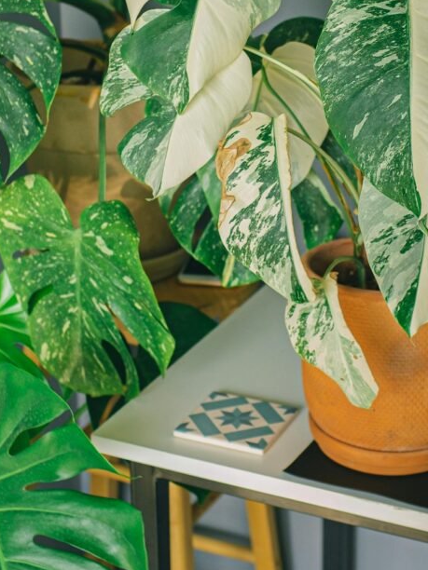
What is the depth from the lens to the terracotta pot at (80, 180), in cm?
158.7
